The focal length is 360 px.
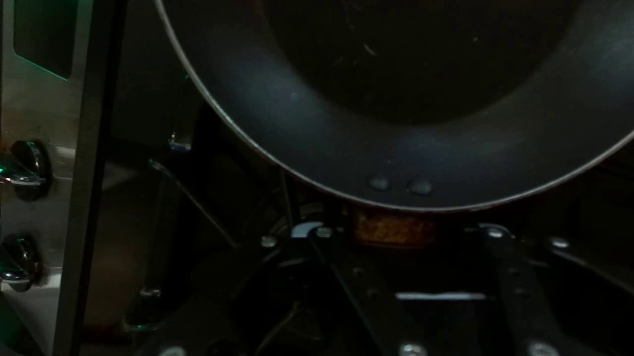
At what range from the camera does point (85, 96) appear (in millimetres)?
228

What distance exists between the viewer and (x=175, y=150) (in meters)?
0.208

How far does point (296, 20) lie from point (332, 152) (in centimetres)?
6.1

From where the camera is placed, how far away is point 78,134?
235mm

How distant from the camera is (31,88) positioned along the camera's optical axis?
0.825ft

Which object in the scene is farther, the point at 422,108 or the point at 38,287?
the point at 38,287

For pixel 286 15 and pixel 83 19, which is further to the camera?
pixel 83 19

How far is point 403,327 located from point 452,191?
0.080 m

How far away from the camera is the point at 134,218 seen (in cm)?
25.0

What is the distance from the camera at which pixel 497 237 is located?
0.407ft

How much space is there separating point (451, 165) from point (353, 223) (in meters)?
0.048

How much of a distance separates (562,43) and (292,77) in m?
0.115

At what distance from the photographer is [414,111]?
0.165 m

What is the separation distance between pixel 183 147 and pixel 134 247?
97mm

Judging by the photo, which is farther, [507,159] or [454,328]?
[507,159]

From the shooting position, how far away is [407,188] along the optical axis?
14.5 centimetres

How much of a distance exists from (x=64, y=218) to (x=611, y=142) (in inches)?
12.45

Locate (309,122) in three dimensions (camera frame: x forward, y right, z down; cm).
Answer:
(15.5, -0.4, -2.5)

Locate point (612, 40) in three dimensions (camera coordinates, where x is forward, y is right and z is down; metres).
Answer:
(0.141, 0.113, -0.054)

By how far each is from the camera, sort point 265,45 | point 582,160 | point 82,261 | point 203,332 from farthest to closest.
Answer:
point 82,261 → point 265,45 → point 582,160 → point 203,332

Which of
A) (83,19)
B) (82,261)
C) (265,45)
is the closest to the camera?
(265,45)

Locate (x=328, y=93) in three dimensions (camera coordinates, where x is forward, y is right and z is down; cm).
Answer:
(16.4, 0.4, -3.9)

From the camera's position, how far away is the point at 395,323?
0.251 ft
